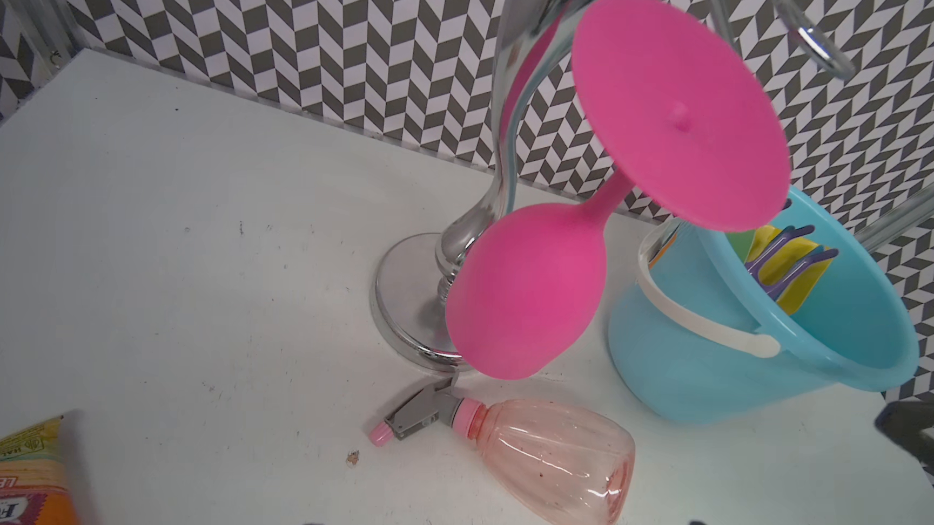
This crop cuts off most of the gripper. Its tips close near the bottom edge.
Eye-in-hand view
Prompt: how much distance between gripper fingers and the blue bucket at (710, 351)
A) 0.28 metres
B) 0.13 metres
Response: A) 0.28 metres

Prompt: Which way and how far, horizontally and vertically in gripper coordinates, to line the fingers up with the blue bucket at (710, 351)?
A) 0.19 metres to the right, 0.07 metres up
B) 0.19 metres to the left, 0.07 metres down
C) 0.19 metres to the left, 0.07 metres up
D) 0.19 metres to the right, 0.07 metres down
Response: D) 0.19 metres to the right, 0.07 metres down

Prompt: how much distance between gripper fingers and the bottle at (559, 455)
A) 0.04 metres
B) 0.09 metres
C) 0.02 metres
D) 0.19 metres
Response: D) 0.19 metres

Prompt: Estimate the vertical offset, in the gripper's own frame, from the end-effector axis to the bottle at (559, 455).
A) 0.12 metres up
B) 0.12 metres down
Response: B) 0.12 metres down

